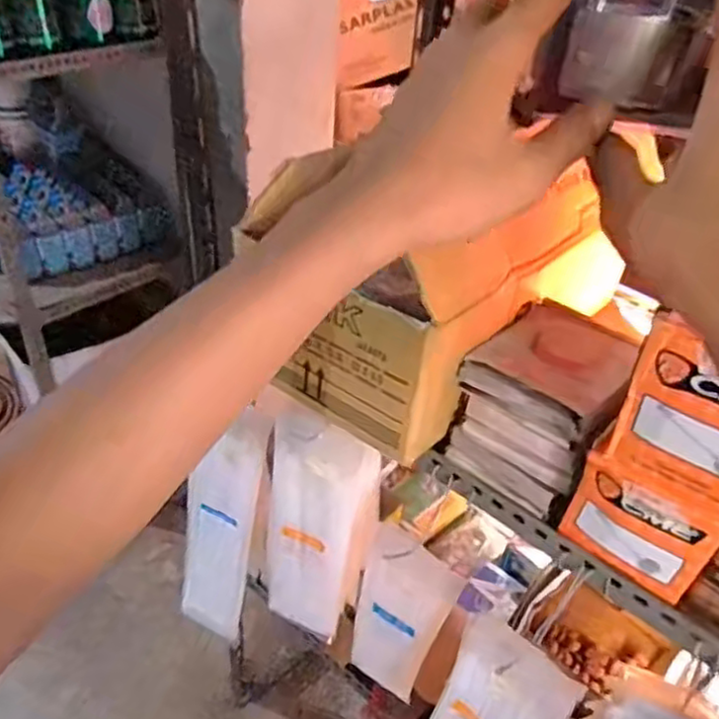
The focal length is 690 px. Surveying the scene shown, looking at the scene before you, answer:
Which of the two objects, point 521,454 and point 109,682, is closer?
point 521,454

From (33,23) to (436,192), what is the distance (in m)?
1.52

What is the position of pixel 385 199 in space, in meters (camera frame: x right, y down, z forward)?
(0.011, -0.066, 0.302)

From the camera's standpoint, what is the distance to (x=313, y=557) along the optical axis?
831 mm

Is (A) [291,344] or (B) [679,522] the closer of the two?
(A) [291,344]

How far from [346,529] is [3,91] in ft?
6.20

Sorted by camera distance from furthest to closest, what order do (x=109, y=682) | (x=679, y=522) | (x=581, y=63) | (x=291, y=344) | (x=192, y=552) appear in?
(x=109, y=682)
(x=192, y=552)
(x=679, y=522)
(x=581, y=63)
(x=291, y=344)

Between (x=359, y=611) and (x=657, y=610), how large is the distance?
0.36 metres

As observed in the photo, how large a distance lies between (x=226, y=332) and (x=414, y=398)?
1.217ft

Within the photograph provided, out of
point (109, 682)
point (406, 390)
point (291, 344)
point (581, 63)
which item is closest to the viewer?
point (291, 344)

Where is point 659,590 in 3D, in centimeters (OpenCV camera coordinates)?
(25.1, 19.4, 57.4)

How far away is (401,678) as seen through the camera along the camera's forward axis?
0.81 metres

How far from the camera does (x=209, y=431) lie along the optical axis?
0.29m

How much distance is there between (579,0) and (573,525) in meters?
0.42

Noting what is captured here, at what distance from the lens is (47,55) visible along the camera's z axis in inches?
62.12

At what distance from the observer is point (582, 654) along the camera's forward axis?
99.8 centimetres

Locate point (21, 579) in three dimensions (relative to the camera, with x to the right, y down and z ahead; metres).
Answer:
(-0.127, 0.083, 0.247)

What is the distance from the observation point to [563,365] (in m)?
0.63

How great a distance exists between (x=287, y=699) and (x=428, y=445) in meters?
1.19

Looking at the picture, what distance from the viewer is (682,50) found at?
0.36 metres

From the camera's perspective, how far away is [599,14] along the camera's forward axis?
0.36m

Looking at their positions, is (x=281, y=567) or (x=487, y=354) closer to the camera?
(x=487, y=354)

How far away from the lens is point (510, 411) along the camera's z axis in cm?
63.5
